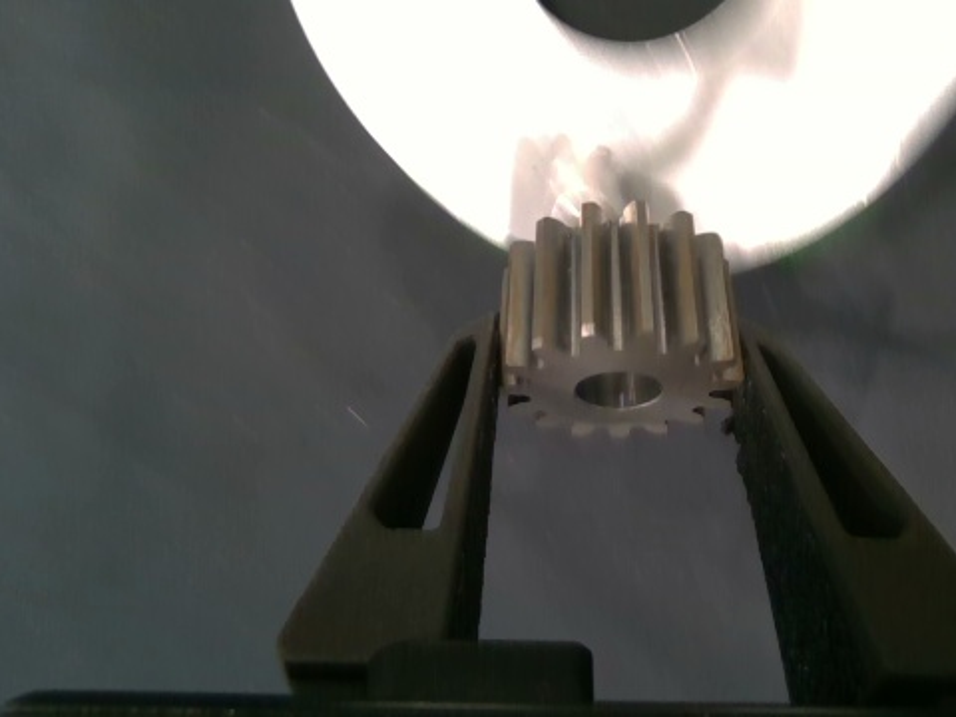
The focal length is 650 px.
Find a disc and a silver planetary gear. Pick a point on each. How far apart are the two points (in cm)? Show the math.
Disc: at (749, 120), depth ~ 13.5 cm
Silver planetary gear: at (622, 361), depth ~ 10.5 cm
Difference across the image ~ 5.8 cm
Depth difference = 13.5 - 10.5 = 3.0 cm
Distance = sqrt(difference across the image**2 + depth difference**2) = sqrt(5.8**2 + 3.0**2) = 6.5 cm
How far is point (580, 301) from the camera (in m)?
0.104
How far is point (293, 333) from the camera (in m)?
0.170
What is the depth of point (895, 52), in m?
0.128
